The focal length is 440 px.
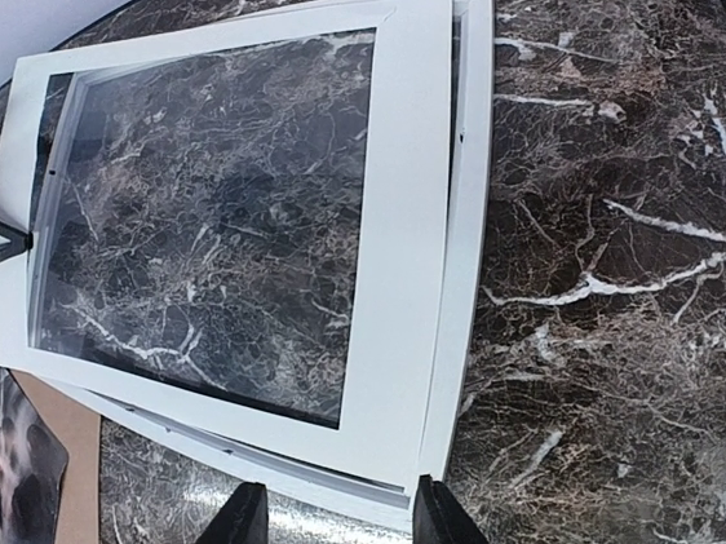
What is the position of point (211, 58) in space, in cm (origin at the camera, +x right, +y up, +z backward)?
(-12.6, 18.0, -32.9)

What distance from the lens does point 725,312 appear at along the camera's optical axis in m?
0.187

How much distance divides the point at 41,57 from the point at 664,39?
1.707 feet

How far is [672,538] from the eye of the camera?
0.179 m

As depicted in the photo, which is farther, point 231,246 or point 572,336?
point 231,246

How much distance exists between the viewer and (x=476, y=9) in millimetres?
246

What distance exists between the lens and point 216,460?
0.265 m

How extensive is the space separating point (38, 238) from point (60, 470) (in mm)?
242

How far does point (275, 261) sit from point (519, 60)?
20.3 centimetres

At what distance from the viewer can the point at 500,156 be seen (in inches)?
9.50

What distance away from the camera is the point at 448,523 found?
7.3 cm

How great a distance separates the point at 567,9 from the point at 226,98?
0.256m

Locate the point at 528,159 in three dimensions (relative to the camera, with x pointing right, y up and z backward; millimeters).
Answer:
(95, 64, -236)

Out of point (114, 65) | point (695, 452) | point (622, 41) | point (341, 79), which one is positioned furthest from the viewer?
point (114, 65)

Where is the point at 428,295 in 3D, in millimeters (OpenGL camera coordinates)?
(36, -13, -242)

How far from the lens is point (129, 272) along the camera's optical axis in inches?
13.07

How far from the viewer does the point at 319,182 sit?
0.278m

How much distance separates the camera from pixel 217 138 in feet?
1.029

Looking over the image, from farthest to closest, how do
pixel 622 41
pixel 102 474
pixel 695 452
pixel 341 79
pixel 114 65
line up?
pixel 114 65, pixel 102 474, pixel 341 79, pixel 622 41, pixel 695 452

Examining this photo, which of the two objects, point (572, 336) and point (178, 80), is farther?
point (178, 80)

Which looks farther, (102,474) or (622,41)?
(102,474)

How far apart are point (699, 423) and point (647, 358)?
0.051 m

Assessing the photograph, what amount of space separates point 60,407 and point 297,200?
12.61 inches
